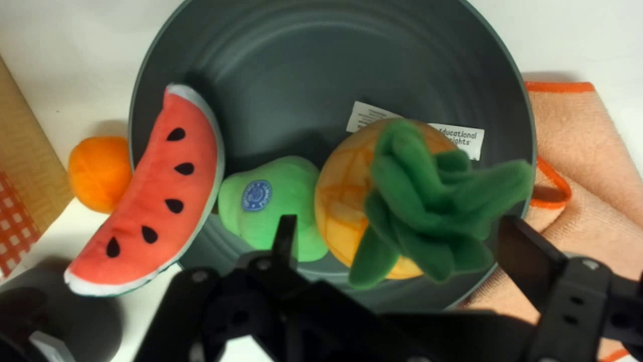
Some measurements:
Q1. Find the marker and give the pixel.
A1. I'd need a view that shows the marker, and this one doesn't.

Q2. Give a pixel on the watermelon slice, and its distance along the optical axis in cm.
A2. (161, 201), 22 cm

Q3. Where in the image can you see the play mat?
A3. This photo doesn't show any play mat.

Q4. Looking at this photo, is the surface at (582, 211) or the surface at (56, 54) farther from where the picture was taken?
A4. the surface at (56, 54)

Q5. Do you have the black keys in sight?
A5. no

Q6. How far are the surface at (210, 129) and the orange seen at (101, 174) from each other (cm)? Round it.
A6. approximately 9 cm

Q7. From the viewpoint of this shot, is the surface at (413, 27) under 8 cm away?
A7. no

